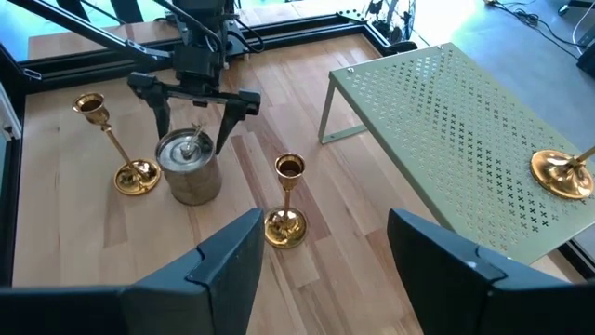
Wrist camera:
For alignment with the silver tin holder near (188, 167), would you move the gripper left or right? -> Left.
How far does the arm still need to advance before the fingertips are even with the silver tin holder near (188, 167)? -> Roughly 268 mm.
